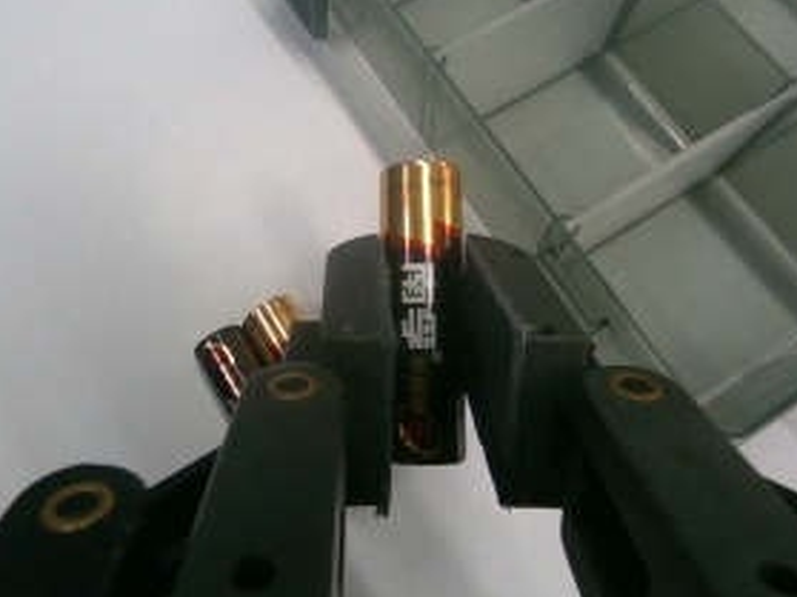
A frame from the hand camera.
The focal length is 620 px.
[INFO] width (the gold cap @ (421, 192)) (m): 0.013
